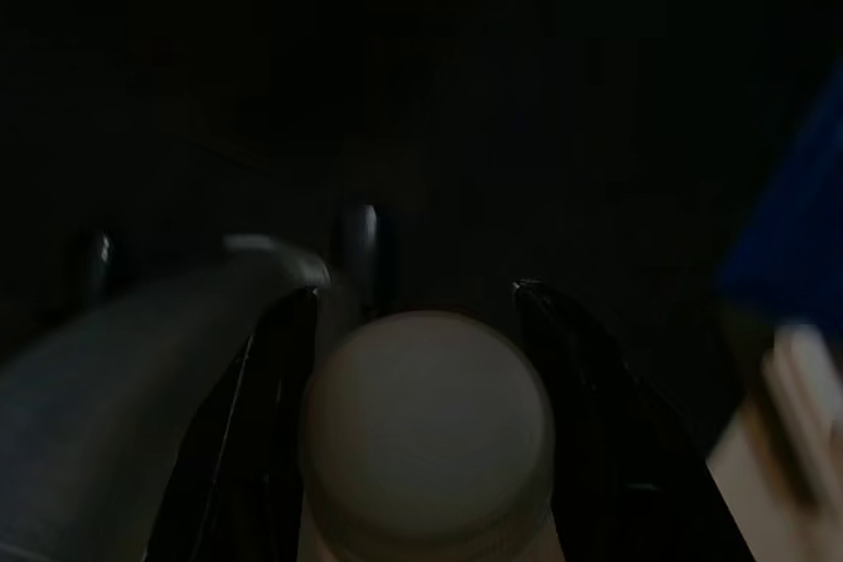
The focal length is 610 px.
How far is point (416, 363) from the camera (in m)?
0.086
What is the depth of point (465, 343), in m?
0.089
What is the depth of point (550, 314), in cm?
9.5
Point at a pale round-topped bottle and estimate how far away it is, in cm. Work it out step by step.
Pixel: (425, 435)
Opposite edges: (302, 437), (553, 437)
Span in pixels = 553 − 302 = 251 px
Real span ≈ 3.4 cm
Distance from the camera = focal length × real span ÷ span in pixels = 610 × 3.4 ÷ 251 = 8.3 cm
